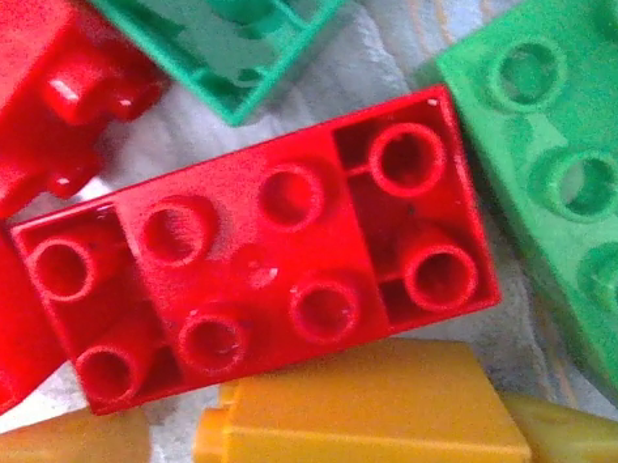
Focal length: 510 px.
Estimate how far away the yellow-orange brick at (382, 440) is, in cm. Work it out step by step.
Physical size ≈ 4.3 cm
Endpoints: (196, 440), (525, 440)
Apparent size = 525 - 196 = 329 px
Distance from the camera = focal length × physical size / apparent size = 510 × 4.3 / 329 = 6.7 cm
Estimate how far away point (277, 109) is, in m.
0.086
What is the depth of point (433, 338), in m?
0.093
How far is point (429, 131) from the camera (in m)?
0.065
